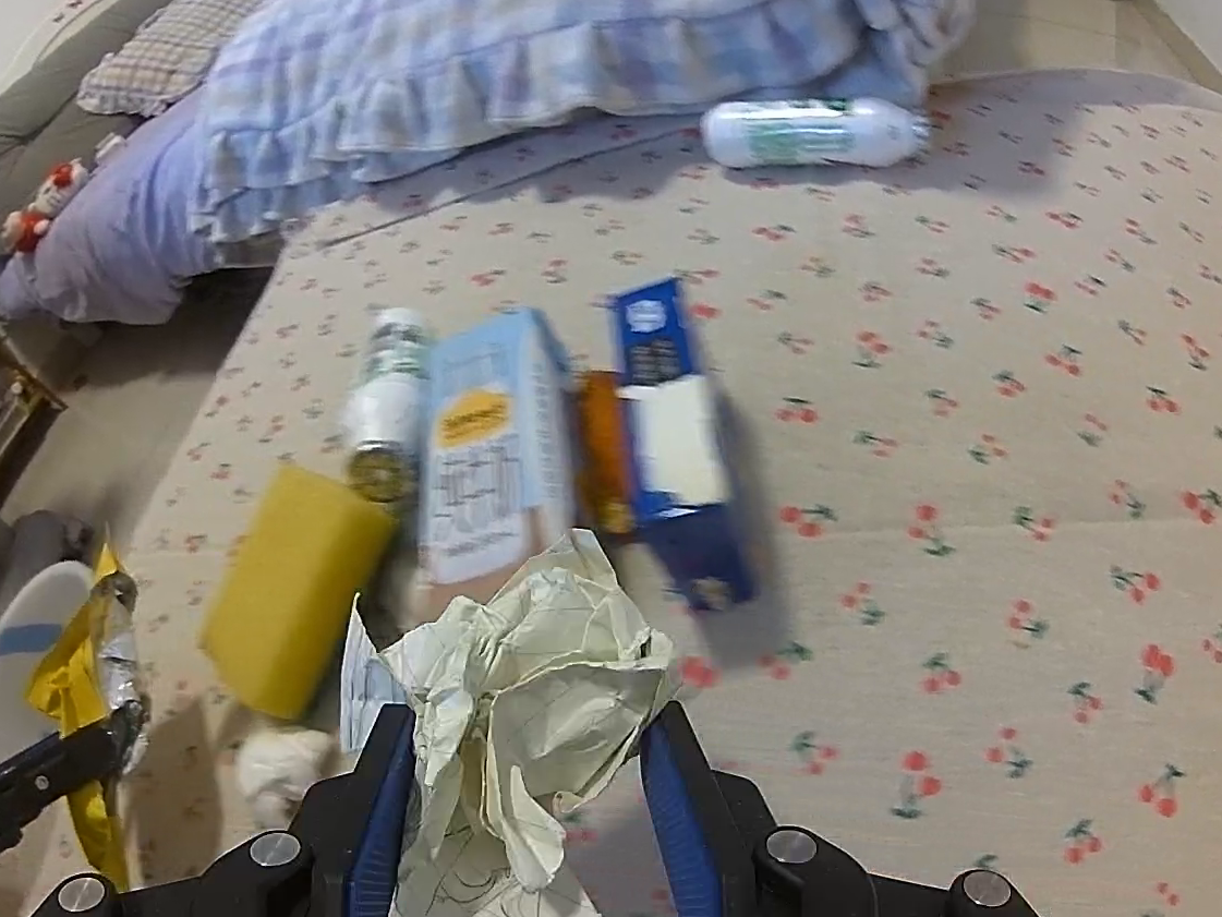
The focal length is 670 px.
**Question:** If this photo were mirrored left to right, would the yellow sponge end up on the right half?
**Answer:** yes

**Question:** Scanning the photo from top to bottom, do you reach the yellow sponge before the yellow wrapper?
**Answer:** yes

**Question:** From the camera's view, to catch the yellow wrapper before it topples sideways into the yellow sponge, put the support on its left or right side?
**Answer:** right

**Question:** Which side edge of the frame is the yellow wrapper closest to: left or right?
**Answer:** left

